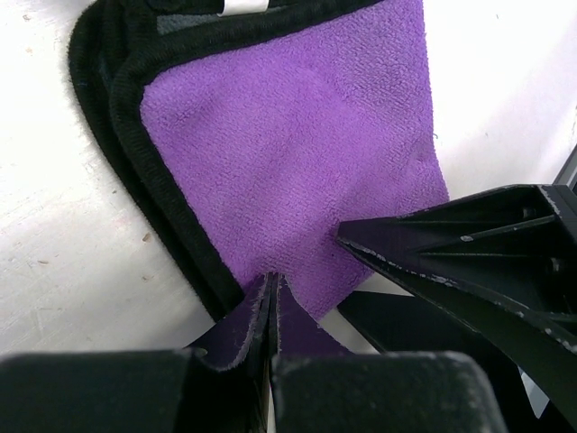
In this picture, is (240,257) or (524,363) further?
(240,257)

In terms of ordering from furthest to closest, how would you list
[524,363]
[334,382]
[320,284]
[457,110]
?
[457,110]
[320,284]
[524,363]
[334,382]

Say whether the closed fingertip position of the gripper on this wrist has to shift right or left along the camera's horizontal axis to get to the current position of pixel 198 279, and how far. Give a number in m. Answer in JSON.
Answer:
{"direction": "left", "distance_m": 0.029}

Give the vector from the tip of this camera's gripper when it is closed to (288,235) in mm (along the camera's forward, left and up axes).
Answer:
(2, -6, 17)

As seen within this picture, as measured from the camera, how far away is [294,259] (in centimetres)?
15.4

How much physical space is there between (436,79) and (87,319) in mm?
238

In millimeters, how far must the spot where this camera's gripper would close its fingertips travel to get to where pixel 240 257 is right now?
18

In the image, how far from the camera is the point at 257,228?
0.468 ft

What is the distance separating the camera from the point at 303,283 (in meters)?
0.158

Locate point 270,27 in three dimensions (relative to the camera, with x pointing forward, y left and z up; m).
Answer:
(0.137, 0.010, 0.075)

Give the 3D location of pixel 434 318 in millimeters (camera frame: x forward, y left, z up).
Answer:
(165, -66, -47)

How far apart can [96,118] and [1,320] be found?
7.1 centimetres

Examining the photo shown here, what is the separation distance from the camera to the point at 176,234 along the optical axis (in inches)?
5.10

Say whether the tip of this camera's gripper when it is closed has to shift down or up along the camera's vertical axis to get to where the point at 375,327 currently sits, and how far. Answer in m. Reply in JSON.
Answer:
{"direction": "down", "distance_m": 0.026}

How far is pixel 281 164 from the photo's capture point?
0.147 m

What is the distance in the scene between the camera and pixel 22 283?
0.112 meters

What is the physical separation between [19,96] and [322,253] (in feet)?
0.414

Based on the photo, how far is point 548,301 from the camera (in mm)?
107

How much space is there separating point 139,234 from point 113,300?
25mm

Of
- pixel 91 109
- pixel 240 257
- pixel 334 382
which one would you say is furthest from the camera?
pixel 240 257

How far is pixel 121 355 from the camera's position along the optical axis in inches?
1.32

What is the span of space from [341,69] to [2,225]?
144 millimetres

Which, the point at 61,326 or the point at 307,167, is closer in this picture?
the point at 61,326

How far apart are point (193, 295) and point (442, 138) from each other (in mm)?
189

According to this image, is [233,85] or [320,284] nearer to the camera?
[233,85]

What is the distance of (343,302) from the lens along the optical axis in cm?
17.8

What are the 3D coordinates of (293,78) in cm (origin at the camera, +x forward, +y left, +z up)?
(14.9, 0.0, 6.0)
